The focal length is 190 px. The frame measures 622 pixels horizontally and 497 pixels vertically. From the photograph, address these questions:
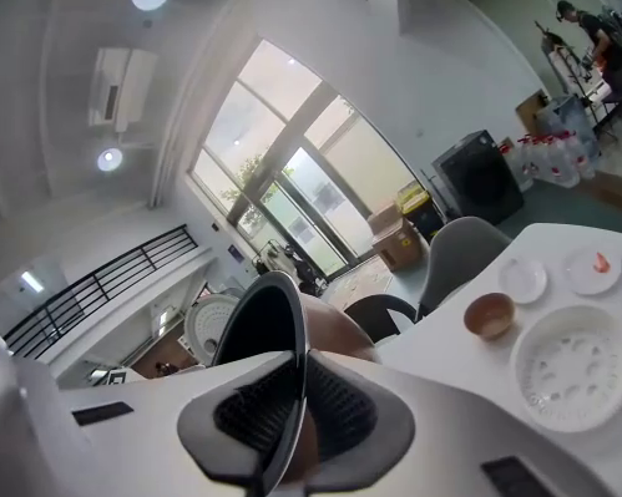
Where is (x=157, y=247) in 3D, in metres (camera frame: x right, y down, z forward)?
(-4.556, -0.089, 4.674)

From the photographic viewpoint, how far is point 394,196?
131.02 inches

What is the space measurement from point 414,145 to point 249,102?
349.9 centimetres

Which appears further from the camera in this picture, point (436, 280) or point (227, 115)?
point (227, 115)

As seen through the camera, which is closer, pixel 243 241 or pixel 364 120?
pixel 364 120

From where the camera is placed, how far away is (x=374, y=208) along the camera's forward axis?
11.677 feet

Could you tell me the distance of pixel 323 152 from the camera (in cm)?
349.2

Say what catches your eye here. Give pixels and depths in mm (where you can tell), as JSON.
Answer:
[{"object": "white perforated steamer tray", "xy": [578, 365]}, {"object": "small brown bowl", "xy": [488, 315]}, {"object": "grey chair", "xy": [461, 248], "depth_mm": 743}]

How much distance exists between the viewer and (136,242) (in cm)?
426.3

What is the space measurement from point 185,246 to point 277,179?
3786mm

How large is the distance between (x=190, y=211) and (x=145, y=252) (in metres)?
1.832

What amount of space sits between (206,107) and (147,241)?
13.250 ft

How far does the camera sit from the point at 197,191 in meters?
4.895

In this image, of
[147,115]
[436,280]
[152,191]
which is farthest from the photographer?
[152,191]

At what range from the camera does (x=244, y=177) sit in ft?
14.410

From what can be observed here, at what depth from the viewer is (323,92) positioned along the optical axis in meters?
2.962

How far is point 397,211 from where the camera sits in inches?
109.44

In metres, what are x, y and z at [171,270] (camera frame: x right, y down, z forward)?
(-3.681, 0.561, 4.258)
